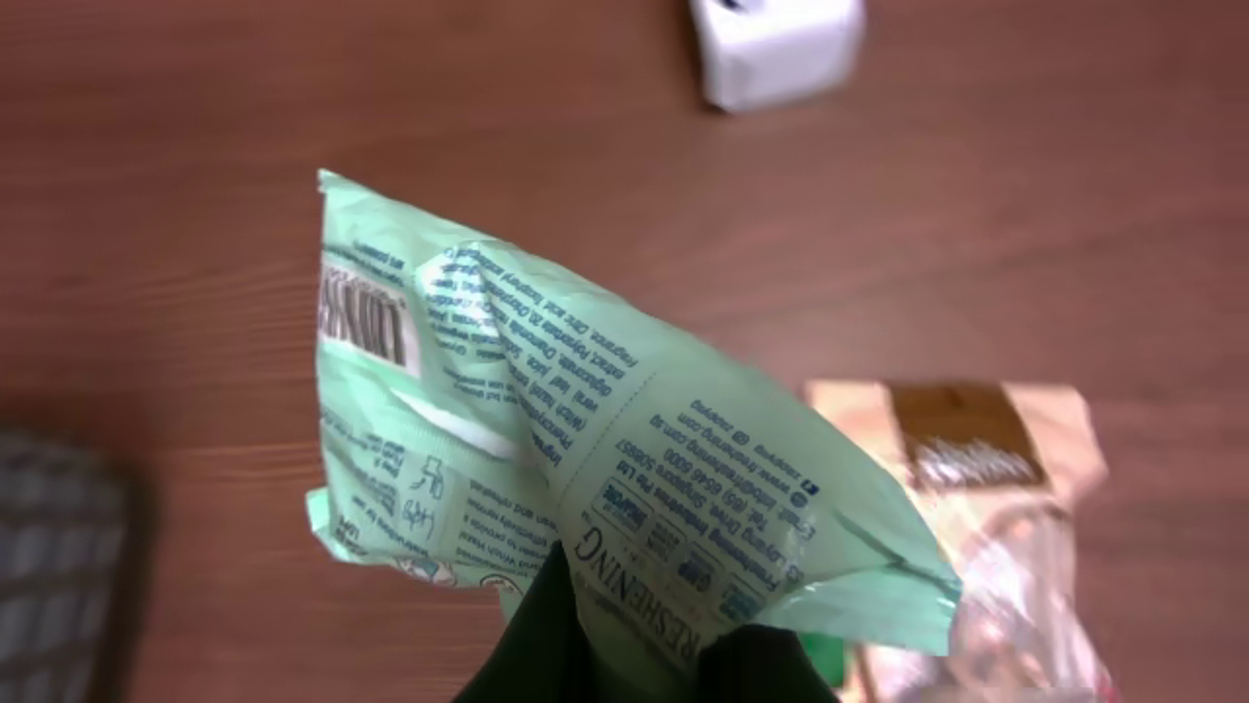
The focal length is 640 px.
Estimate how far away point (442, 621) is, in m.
0.364
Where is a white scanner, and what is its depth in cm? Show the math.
Location: (777, 45)
Edge pixels: (699, 56), (855, 56)
Size in the image = 855 - 699 = 156 px
Real size ≈ 9.8 cm
Distance from the camera = focal length × real size / size in the image = 640 × 9.8 / 156 = 40.2 cm
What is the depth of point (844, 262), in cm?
39.2
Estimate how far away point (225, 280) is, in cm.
42.9
